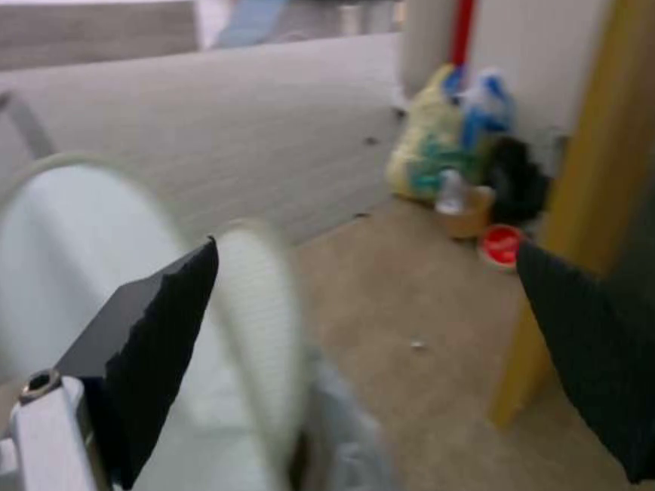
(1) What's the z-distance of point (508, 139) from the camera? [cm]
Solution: 103.6 cm
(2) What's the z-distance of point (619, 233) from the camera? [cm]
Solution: 74.3 cm
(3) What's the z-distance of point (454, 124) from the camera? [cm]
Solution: 105.7 cm
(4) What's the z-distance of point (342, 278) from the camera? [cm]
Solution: 88.9 cm
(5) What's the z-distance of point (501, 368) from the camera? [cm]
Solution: 70.2 cm
